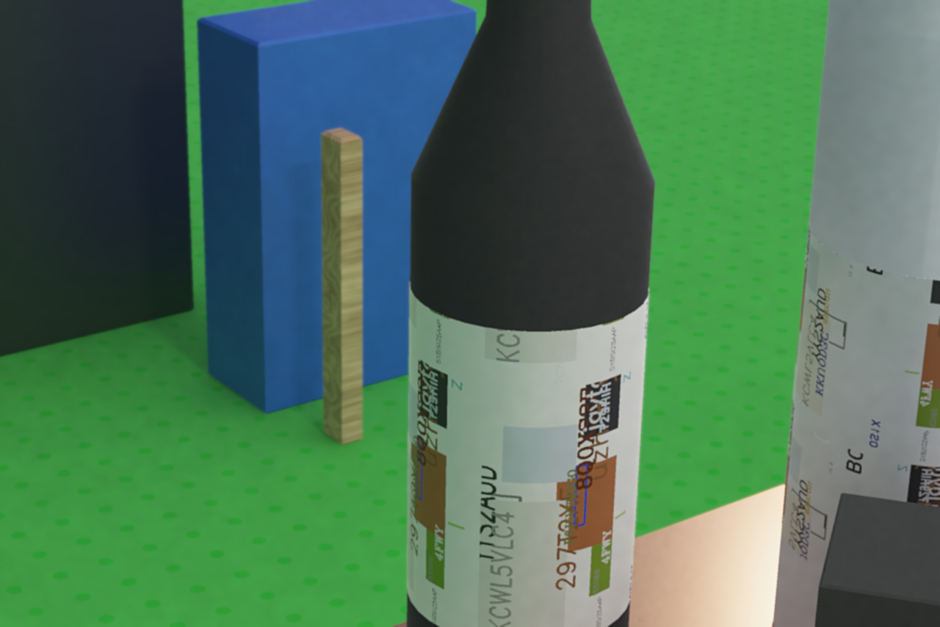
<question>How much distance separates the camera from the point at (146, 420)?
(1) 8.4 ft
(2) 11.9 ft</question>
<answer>1</answer>
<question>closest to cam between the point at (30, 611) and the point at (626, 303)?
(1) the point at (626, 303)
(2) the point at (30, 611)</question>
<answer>1</answer>
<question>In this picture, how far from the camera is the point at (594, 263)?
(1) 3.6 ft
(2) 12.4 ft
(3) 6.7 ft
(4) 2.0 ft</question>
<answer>4</answer>
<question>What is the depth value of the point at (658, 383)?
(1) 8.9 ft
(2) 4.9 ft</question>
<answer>1</answer>
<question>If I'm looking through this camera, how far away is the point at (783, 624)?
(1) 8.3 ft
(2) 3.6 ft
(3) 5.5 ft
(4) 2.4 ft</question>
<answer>4</answer>
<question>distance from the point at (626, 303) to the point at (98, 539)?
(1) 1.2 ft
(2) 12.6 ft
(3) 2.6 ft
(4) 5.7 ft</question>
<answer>4</answer>
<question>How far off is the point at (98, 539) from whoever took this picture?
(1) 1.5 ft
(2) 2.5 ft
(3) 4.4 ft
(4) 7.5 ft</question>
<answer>4</answer>
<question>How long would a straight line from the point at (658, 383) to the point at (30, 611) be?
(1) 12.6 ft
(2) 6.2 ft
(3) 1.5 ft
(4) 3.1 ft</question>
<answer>4</answer>
